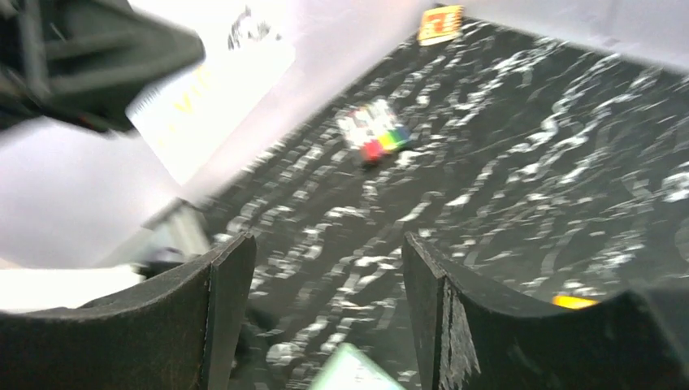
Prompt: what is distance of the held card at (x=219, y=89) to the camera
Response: Roughly 0.169 m

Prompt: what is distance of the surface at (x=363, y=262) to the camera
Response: Roughly 0.510 m

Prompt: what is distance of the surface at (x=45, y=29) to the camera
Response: Roughly 0.174 m

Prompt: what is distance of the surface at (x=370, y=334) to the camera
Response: Roughly 0.446 m

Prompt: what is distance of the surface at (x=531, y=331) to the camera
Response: Roughly 0.049 m

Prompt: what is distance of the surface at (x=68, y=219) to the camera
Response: Roughly 0.641 m

